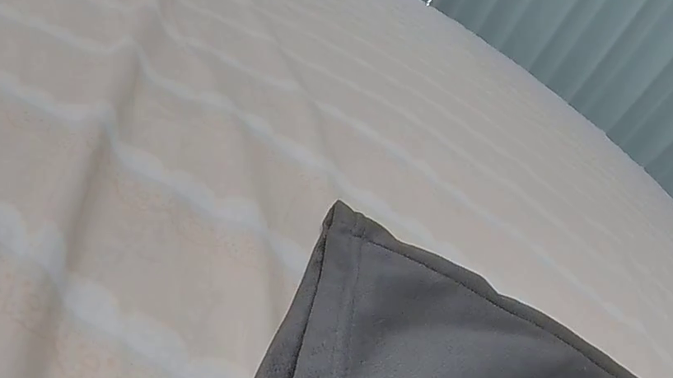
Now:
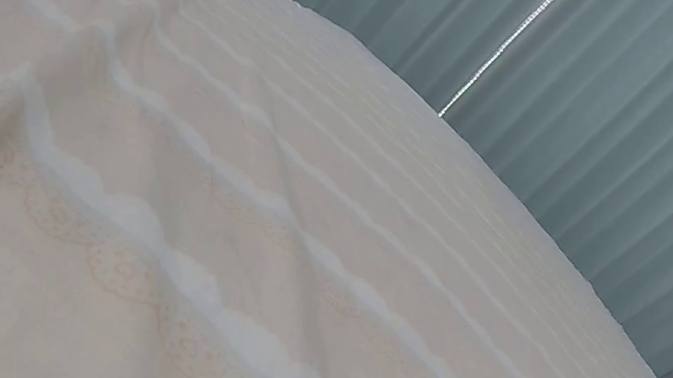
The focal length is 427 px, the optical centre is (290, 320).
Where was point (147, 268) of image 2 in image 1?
[230, 123]
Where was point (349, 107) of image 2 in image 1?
[333, 16]
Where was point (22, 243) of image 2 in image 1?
[167, 119]
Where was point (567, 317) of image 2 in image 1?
[561, 152]
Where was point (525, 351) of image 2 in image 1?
[504, 166]
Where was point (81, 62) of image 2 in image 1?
[146, 29]
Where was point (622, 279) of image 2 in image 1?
[640, 127]
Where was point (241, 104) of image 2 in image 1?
[251, 32]
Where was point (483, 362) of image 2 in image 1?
[459, 168]
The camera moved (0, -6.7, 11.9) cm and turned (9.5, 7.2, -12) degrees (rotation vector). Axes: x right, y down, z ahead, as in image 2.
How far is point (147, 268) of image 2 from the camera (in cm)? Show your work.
Match in image 1: (230, 123)
Lens distortion: too large to triangulate
Depth: about 12.8 cm
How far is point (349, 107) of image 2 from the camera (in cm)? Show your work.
Match in image 1: (333, 16)
Lens distortion: too large to triangulate
Depth: about 41.5 cm
